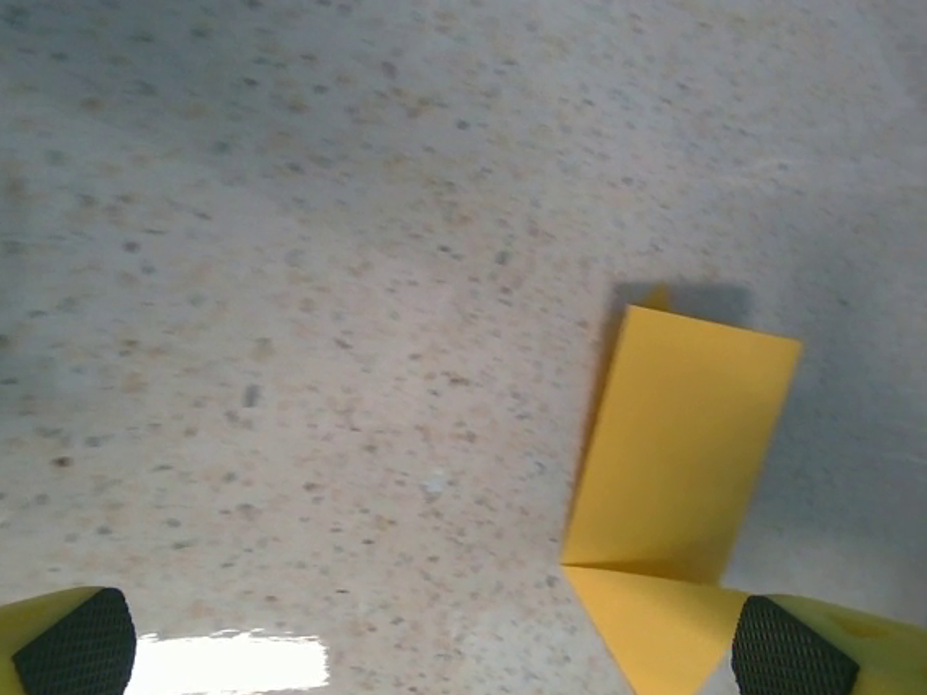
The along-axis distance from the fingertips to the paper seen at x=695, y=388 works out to 6 in.
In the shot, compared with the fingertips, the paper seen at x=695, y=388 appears higher.
